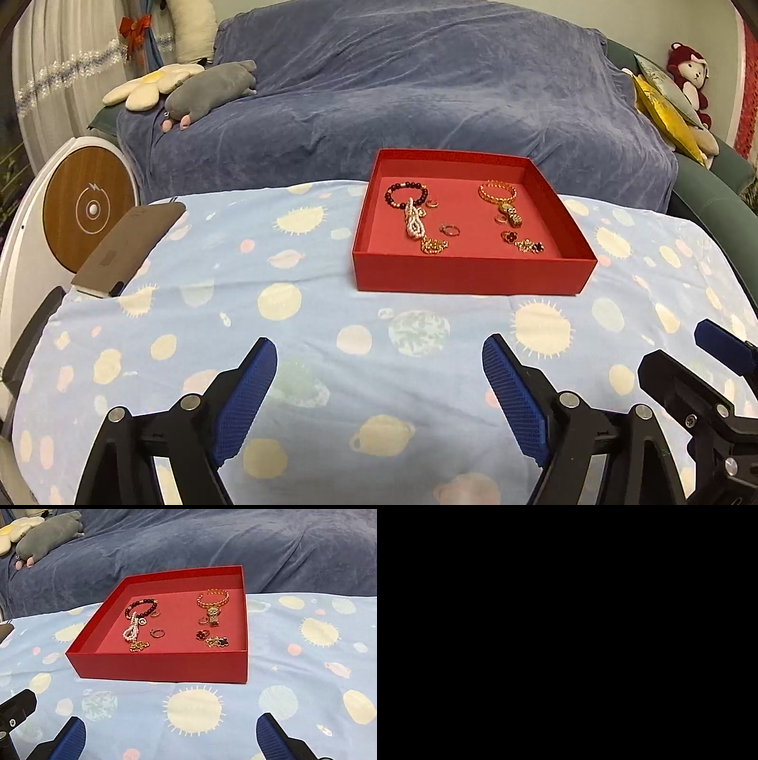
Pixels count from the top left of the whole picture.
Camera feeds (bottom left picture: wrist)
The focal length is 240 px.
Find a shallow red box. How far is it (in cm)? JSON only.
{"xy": [161, 669], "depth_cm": 28.5}
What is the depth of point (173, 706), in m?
0.268
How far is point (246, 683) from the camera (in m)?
0.271
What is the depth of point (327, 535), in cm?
65.2
